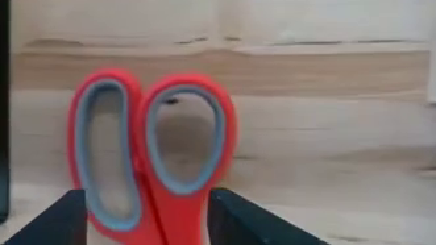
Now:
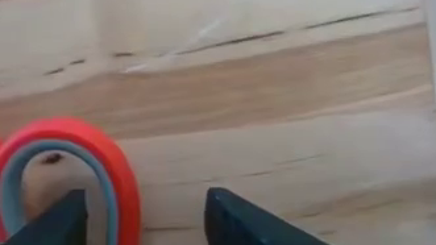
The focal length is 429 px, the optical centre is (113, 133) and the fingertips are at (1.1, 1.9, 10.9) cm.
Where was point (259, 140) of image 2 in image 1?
[314, 108]
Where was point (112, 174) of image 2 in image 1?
[226, 117]
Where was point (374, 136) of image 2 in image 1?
[385, 116]
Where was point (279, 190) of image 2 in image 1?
[320, 142]
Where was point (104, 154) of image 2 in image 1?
[217, 101]
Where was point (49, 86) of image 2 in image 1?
[178, 51]
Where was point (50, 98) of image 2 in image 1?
[179, 60]
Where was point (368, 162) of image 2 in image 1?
[378, 131]
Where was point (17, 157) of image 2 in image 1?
[156, 95]
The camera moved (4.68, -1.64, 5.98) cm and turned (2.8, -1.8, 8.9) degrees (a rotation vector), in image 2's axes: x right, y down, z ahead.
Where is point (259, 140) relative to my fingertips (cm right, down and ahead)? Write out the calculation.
Match in image 1: (314, 108)
Lens distortion: small
Corrected for the turn = (314, 108) rotated by (-2.8, 1.8, -8.9) degrees = (325, 96)
Shift in x = 325 - 259 = 66 px
Pixels from centre = 325 - 113 = 212 px
Depth = (focal length * move right - pixels from centre * move ahead) / shift = (429 * 4.68 - 212 * 5.98) / 66 = (2007.72 - 1267.76) / 66 = 739.96 / 66 = 11.2 cm
Right of the camera = (x - centre x) * depth / focal length = (259 - 113) * 11.2 / 429 = 3.8 cm
Down from the camera = (y - centre y) * depth / focal length = (140 - 133) * 11.2 / 429 = 0.2 cm
From the fingertips = (right, down, depth) - fingertips = (3.8, 0.2, 11.2) - (1.1, 1.9, 10.9) = (2.7, -1.7, 0.3) cm
Between the fingers? maybe
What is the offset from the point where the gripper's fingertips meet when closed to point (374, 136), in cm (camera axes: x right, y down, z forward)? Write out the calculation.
Match in image 1: (385, 116)
Lens distortion: small
Corrected for the turn = (385, 116) rotated by (-2.8, 1.8, -8.9) degrees = (399, 93)
Shift in y = 93 - 136 = -43 px
Pixels from centre = 93 - 133 = -40 px
Depth = (focal length * move down - pixels from centre * move ahead) / shift = (429 * (-1.64) - (-40) * 5.98) / (-43) = (-703.56 - (-239.2)) / (-43) = -464.36 / (-43) = 10.8 cm
Right of the camera = (x - centre x) * depth / focal length = (374 - 113) * 10.8 / 429 = 6.6 cm
Down from the camera = (y - centre y) * depth / focal length = (136 - 133) * 10.8 / 429 = 0.1 cm
From the fingertips = (right, down, depth) - fingertips = (6.6, 0.1, 10.8) - (1.1, 1.9, 10.9) = (5.5, -1.8, -0.1) cm
Between the fingers? no
